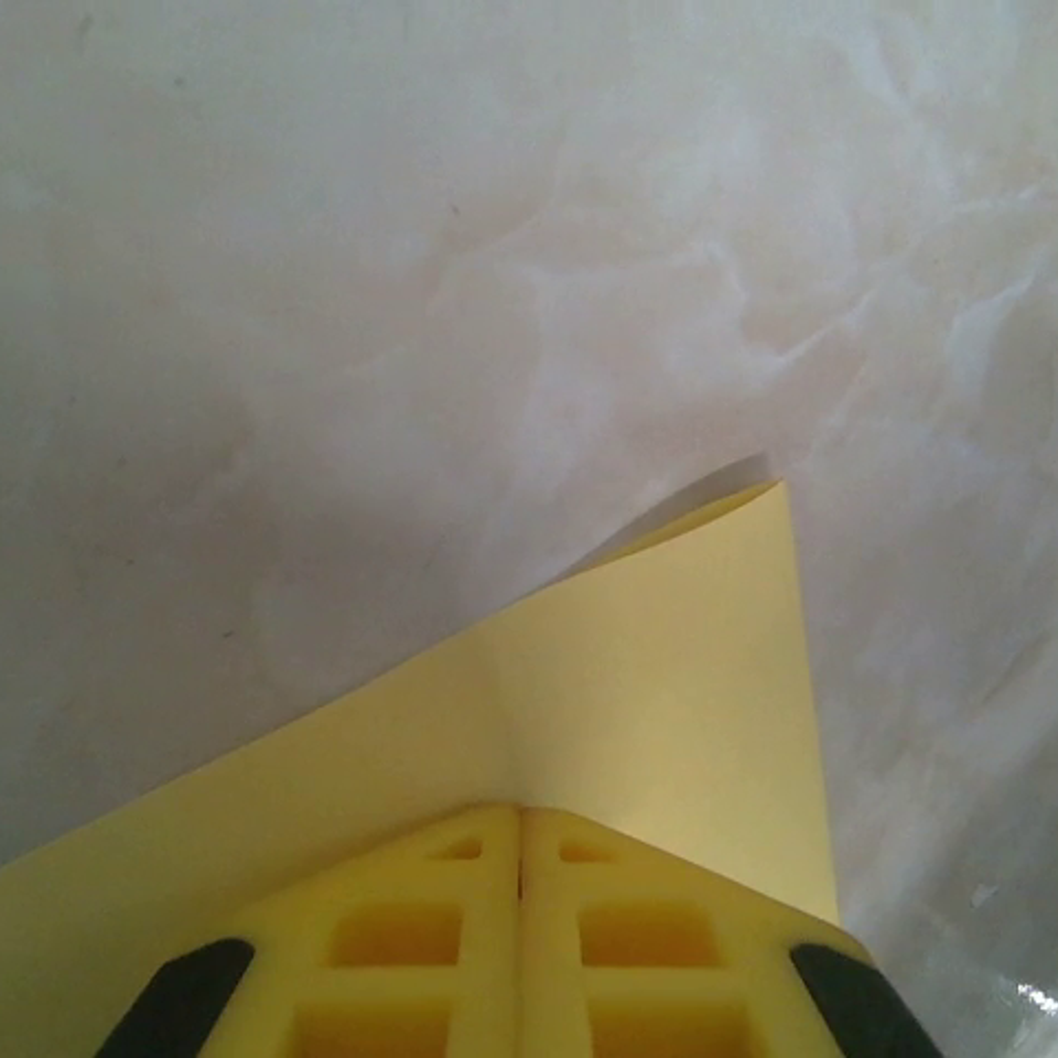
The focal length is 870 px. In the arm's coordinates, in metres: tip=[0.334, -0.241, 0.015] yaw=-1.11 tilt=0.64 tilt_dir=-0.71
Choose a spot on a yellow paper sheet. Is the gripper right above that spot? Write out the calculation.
Yellow paper sheet: pixel (638, 699)
Going straight down, the gripper lands at: (511, 845)
Offset right in the image ≈ 0.018 m
Offset up in the image ≈ 0.013 m
Image right, in the arm's axes = (cos(yaw), sin(yaw)) = (cos(-1.11), sin(-1.11)) = (0.445, -0.896)
Image up, in the arm's axes = (-sin(yaw), cos(yaw)) = (0.896, 0.445)
Move = offset right × image right + offset up × image up = 0.018 × (0.445, -0.896) + 0.013 × (0.896, 0.445) = (0.020, -0.010) m
New position = tip + move = (0.334, -0.241) + (0.020, -0.010) = (0.354, -0.251) m
Distance to move = √(0.020² + (-0.010)²) = 0.022 m
Lined up (within 0.02 m)? 0.022 ≥ 0.02, so no
